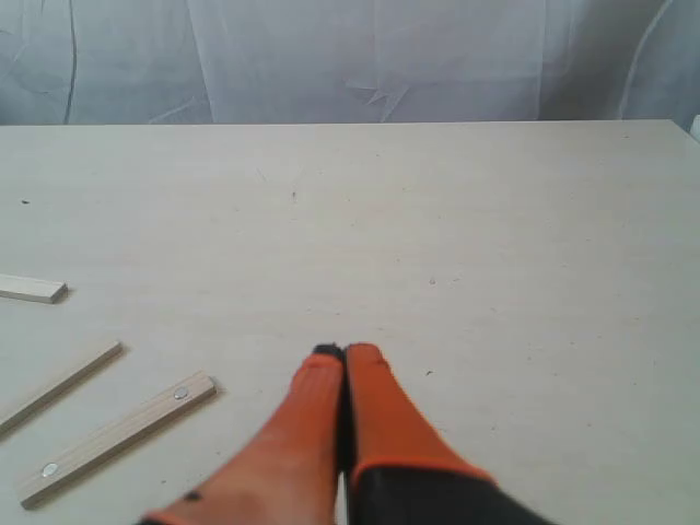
<question>Should the arm shift up or down, in the image from its camera, to be aimed at the holed stick?</question>
<answer>down</answer>
<question>From the camera, how far is the holed stick in cm? Leave out the unit.</question>
<answer>30.4</answer>
<question>Could you tell me how far to the left or right the holed stick is from the fingers in cm?</question>
<answer>12.6 left</answer>
